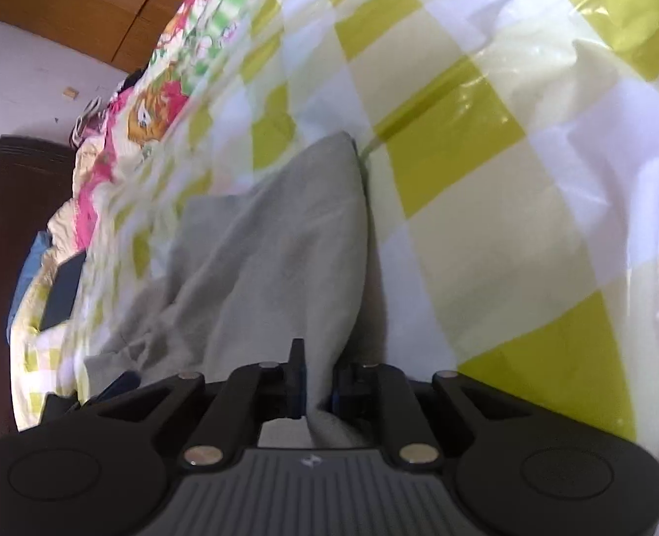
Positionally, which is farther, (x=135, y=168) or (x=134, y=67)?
(x=134, y=67)

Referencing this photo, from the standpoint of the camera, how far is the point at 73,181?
1161mm

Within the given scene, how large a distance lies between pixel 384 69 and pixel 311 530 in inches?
7.20

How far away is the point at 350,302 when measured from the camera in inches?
4.84

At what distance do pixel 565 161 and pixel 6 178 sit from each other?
174.4cm

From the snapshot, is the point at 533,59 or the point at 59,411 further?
the point at 59,411

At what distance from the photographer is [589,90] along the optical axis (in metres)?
0.089

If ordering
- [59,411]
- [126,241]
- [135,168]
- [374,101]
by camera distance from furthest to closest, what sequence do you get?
[135,168] → [59,411] → [126,241] → [374,101]

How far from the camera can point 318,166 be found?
6.04 inches

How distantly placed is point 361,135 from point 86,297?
0.703 meters

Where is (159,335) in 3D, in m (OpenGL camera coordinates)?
(-0.110, -0.045, -0.218)

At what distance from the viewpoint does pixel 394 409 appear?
0.237 feet

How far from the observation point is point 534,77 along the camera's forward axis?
10.4 centimetres

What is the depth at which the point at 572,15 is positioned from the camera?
0.093 meters

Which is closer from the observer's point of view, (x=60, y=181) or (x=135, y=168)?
(x=135, y=168)

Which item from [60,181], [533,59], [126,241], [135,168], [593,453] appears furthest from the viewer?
[60,181]

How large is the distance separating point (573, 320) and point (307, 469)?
7.1cm

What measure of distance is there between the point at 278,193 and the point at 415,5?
0.132 meters

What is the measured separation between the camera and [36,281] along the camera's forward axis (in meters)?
0.818

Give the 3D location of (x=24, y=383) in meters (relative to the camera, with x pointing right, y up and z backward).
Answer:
(-0.811, -0.320, -0.691)

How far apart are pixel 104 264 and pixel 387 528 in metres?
0.646

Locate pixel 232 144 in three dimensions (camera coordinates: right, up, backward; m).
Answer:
(-0.082, 0.105, -0.291)

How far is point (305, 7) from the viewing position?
0.908 ft
